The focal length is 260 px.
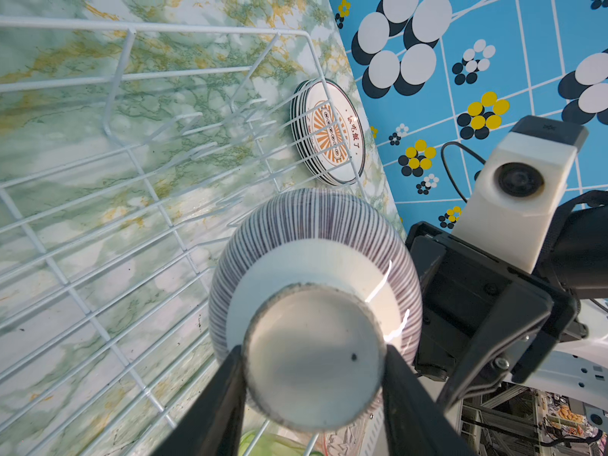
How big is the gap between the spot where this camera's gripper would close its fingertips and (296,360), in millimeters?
7

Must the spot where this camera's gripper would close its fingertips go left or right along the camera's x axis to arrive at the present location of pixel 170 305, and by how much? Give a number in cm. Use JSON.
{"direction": "left", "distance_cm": 13.5}

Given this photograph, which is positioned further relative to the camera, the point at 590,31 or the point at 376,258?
the point at 590,31

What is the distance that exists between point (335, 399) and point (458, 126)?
0.652 meters

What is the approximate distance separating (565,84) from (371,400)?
25.94 inches

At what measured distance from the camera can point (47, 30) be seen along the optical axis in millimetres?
213

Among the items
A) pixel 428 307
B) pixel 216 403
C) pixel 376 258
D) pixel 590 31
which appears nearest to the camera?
pixel 216 403

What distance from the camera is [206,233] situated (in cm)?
29.9

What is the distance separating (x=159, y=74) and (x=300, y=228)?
234 mm

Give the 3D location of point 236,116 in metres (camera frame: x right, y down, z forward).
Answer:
(-0.091, -0.142, 0.341)

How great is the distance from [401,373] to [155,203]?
244mm

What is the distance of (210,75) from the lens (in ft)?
1.041

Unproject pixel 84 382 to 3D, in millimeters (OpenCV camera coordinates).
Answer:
(-173, 113, 217)

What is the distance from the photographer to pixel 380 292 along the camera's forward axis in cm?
9.8

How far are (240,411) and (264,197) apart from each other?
0.960ft

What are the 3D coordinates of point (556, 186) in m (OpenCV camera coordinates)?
(0.121, -0.019, 0.117)

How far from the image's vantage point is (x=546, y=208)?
0.125 metres

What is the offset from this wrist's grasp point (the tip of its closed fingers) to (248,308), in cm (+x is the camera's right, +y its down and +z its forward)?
(-2.3, -1.7, 0.2)

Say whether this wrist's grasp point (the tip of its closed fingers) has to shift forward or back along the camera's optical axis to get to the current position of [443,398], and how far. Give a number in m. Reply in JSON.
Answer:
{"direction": "forward", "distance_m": 0.018}

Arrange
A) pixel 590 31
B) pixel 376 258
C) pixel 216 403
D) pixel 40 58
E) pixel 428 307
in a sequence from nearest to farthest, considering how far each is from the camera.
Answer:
pixel 216 403 → pixel 376 258 → pixel 428 307 → pixel 40 58 → pixel 590 31

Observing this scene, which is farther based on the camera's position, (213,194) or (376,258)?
(213,194)

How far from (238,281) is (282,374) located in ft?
0.118

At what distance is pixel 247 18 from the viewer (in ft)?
1.205

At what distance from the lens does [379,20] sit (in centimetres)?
55.8

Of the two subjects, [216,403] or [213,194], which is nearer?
[216,403]

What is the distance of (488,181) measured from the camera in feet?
0.445

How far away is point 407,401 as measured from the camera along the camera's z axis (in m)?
0.071
